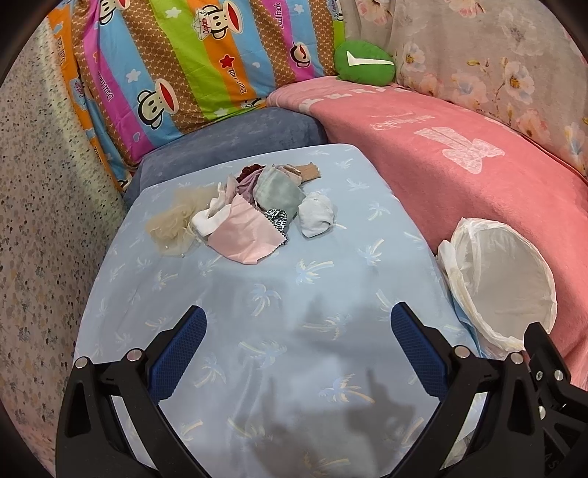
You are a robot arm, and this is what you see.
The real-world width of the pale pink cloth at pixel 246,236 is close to 8cm.
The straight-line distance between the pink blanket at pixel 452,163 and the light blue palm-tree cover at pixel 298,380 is 50cm.
